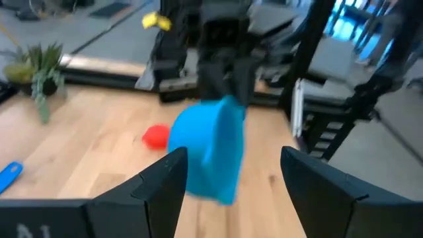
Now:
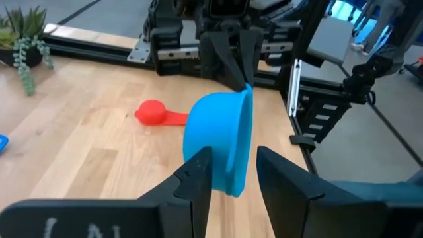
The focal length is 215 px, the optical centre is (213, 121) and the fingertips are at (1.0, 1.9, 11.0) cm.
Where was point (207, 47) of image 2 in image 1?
[203, 78]
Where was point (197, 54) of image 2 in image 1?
[195, 85]
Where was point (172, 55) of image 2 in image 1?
[172, 88]
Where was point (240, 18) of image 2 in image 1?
[236, 46]
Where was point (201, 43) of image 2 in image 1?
[198, 74]
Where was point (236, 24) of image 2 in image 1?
[231, 54]
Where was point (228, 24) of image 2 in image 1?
[222, 55]
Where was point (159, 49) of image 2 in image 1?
[160, 82]
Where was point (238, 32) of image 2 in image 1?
[233, 61]
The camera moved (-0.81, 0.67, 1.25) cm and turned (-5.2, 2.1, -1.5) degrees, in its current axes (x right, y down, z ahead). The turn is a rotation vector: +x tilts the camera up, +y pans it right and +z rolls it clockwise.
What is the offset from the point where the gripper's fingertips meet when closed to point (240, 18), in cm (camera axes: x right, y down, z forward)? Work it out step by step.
In image 1: (236, 46)
Lens distortion: small
Without the rotation = (236, 46) rotated by (5.2, -2.1, 1.5) degrees = (231, 24)
Disparity in x = 231 - 240 = -9 px, too small to triangulate
Estimated depth ≈ 25.9 cm
Right of the camera ≈ 3.4 cm
Down from the camera ≈ -12.5 cm
From the fingertips = (right, down, depth) - fingertips = (3.4, -12.5, 25.9) - (1.0, 1.9, 11.0) = (2.4, -14.4, 14.9) cm
If I closed now, would that point be between the fingertips? no
